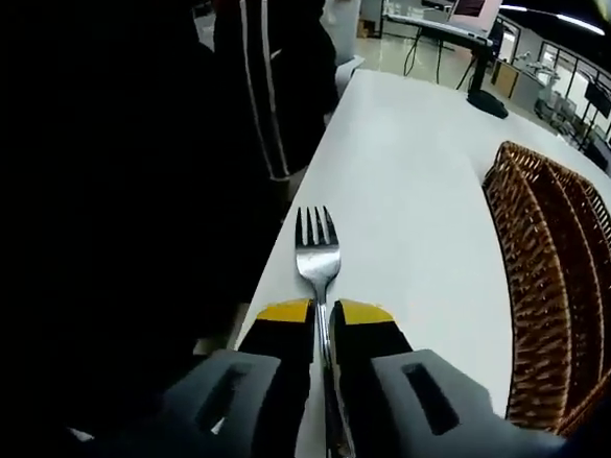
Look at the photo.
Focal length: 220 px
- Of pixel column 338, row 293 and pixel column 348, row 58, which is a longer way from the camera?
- Pixel column 348, row 58.
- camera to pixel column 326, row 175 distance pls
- 18.8 centimetres.
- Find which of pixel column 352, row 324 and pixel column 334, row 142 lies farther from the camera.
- Pixel column 334, row 142.
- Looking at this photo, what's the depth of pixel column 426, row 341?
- 10.4 centimetres.
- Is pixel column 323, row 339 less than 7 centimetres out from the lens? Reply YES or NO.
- NO.
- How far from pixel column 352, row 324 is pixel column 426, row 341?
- 5.8 centimetres.
